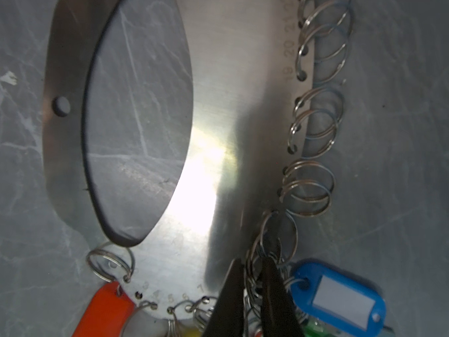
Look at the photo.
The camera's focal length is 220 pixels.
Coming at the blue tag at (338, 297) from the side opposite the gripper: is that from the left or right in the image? right
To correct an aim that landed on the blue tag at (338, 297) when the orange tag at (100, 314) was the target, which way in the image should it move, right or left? left
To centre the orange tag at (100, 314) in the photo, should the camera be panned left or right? left
